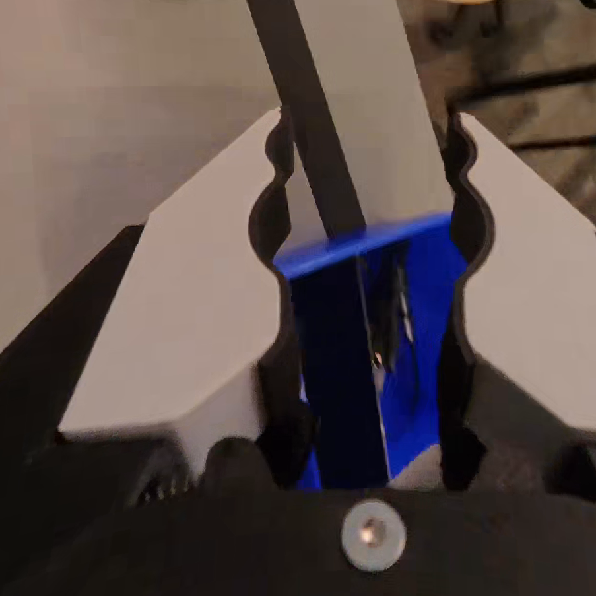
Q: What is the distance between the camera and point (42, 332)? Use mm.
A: around 82 millimeters
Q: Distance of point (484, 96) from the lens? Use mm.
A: around 1872 millimeters
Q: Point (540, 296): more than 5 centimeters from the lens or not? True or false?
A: true
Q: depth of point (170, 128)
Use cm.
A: around 34.0 centimeters
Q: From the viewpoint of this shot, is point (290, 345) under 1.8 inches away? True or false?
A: false
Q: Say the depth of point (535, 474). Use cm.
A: around 6.8 centimeters
